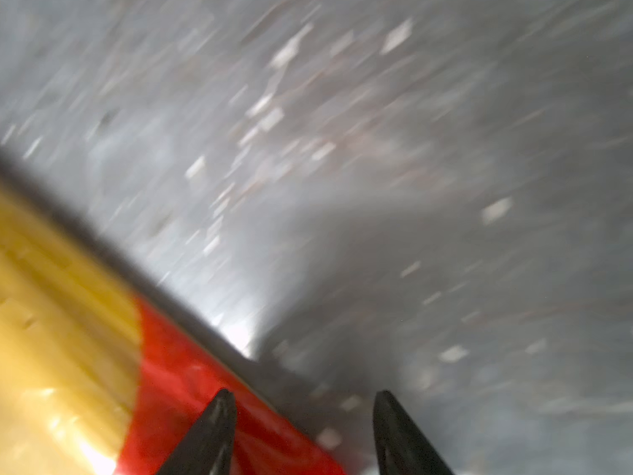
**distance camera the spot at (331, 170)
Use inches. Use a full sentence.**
The estimated depth of the spot at (331, 170) from the camera is 3.9 in.

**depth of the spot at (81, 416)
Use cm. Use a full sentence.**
The camera is separated from the spot at (81, 416) by 8.3 cm.

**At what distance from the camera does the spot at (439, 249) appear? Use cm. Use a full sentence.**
From where the picture was taken, the spot at (439, 249) is about 9.8 cm away.

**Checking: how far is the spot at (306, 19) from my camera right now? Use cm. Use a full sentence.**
The distance between the lens and the spot at (306, 19) is 9.6 cm.

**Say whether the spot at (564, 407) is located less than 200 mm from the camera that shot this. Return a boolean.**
True

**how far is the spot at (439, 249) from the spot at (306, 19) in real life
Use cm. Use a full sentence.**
A straight line from the spot at (306, 19) to the spot at (439, 249) would be 8.5 cm long.

